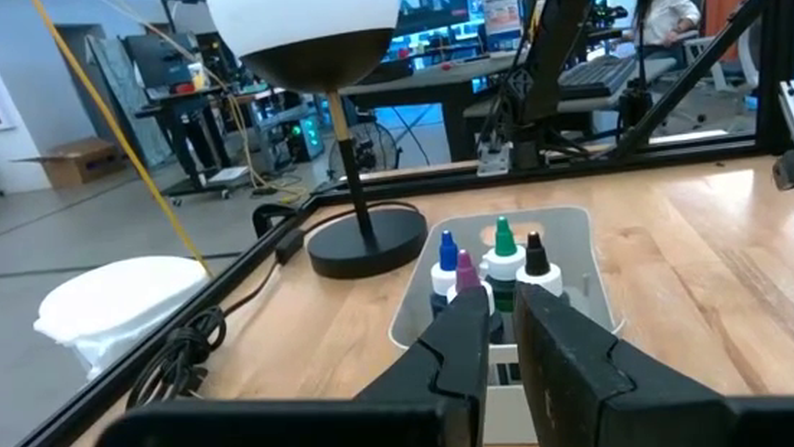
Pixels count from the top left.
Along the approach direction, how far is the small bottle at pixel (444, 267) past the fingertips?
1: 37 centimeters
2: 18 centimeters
2: 18 centimeters
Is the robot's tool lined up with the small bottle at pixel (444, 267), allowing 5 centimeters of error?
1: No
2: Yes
1: No
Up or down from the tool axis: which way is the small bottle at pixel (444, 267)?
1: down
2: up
1: down
